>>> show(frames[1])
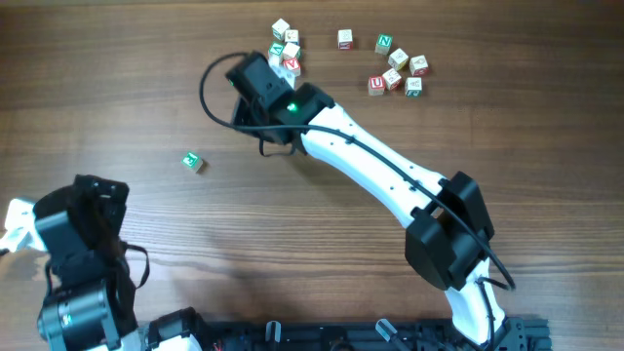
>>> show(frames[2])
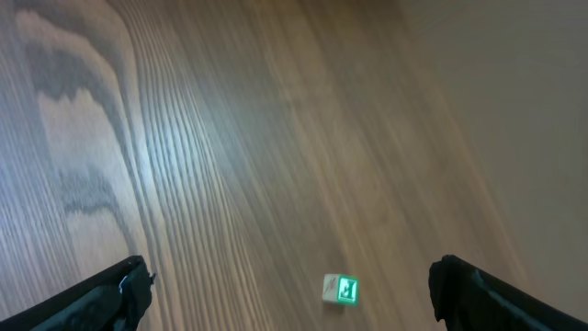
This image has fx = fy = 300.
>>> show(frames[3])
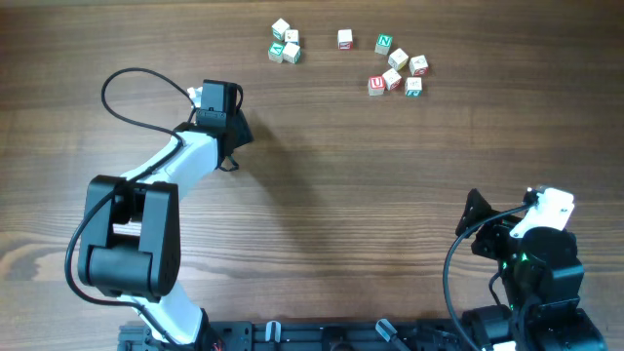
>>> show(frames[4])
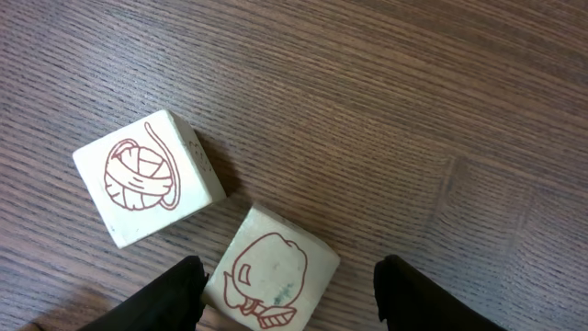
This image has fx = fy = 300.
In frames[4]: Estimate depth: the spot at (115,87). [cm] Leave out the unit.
11.3

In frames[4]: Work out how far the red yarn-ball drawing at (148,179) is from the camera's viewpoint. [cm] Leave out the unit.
8.3

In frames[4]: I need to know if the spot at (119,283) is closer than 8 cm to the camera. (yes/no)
no

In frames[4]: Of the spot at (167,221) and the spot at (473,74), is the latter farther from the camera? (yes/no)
yes

